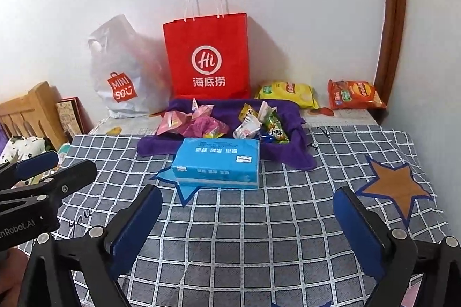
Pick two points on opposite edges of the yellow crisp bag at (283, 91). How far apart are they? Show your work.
Physical size ≈ 16.3 cm
Endpoints: (261, 87), (314, 98)
Size in the image = √((314 − 261)² + (98 − 87)²) = 54 px
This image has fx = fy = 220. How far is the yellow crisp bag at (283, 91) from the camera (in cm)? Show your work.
Depth = focal length × physical size / size in the image = 220 × 16.3 / 54 = 66.4 cm
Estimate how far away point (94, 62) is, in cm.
49.9
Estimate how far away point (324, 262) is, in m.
0.26
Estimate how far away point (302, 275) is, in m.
0.25
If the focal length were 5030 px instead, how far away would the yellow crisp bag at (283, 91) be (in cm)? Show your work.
Depth = focal length × physical size / size in the image = 5030 × 16.3 / 54 = 1518.3 cm
